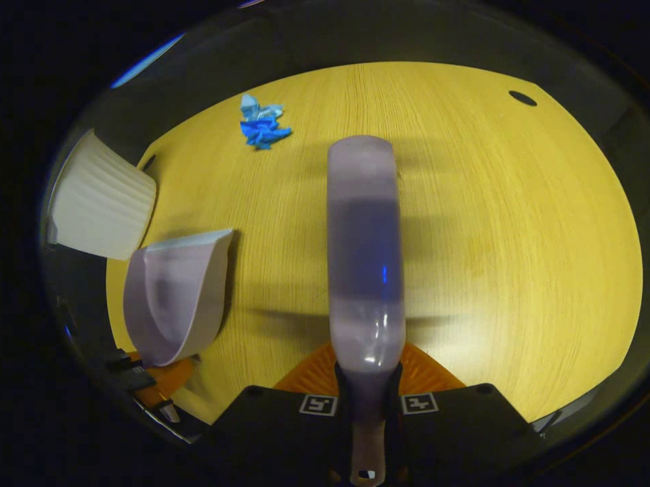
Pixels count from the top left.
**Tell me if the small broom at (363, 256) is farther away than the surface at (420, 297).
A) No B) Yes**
A

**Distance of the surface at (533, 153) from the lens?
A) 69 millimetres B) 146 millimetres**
B

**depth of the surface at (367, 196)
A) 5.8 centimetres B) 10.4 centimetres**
B

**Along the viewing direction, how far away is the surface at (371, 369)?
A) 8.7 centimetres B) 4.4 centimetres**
A

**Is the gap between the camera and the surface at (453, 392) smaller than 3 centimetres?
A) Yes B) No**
B

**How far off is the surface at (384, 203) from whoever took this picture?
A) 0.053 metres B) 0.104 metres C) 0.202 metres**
B

